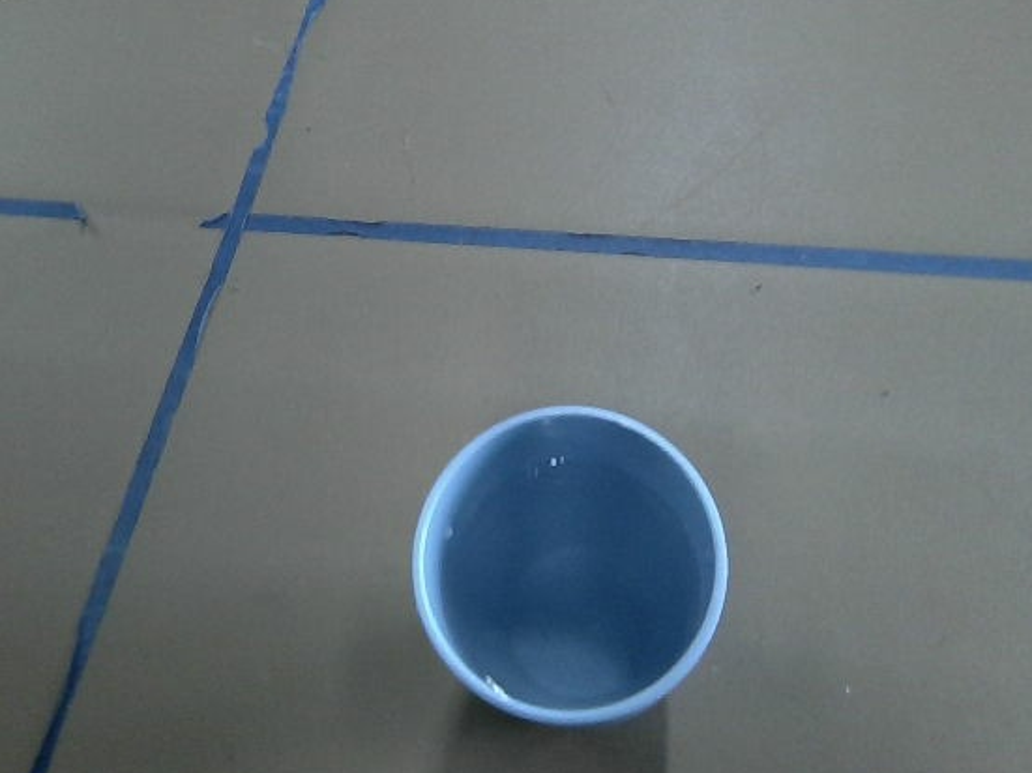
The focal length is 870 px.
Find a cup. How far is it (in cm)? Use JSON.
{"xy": [572, 551], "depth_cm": 29.9}
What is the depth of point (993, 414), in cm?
32.2
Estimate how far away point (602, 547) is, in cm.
29.2
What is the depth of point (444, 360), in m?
0.36
